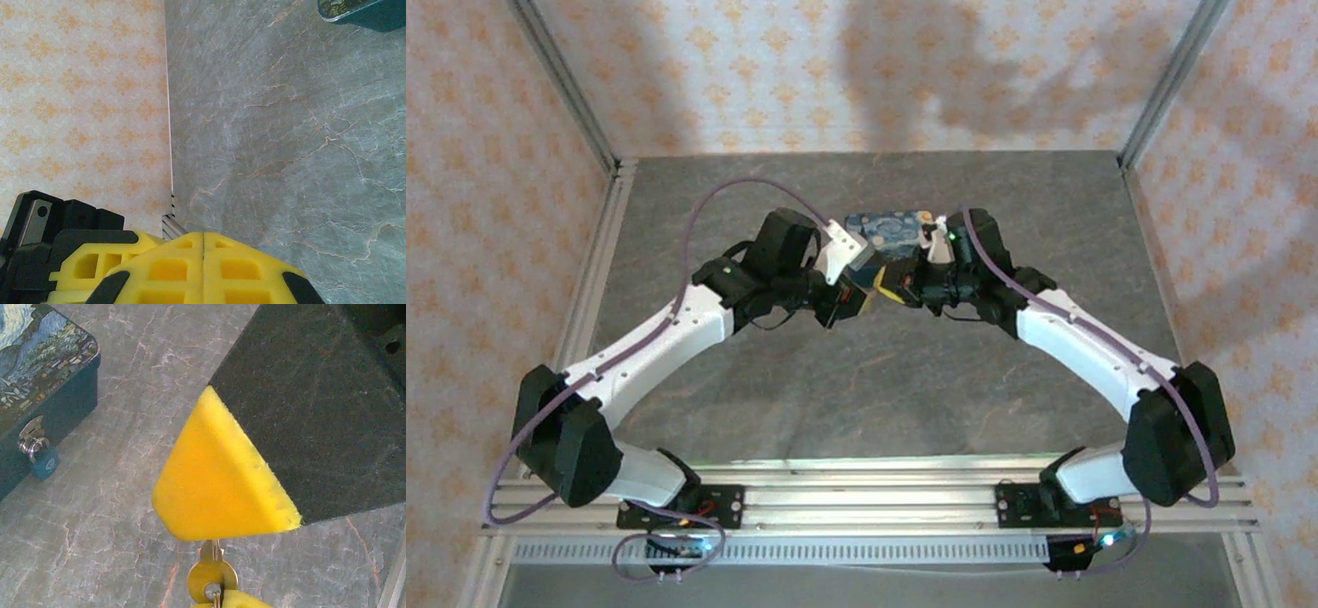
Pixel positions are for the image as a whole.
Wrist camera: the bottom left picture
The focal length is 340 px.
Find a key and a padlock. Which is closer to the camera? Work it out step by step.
Key: pixel (213, 576), depth ≈ 9.9 cm
Padlock: pixel (40, 458), depth ≈ 26.4 cm
Comparison: 9.9 < 26.4
Closer: key
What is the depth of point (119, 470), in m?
0.308
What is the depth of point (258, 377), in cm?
6.5
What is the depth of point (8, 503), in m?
0.270
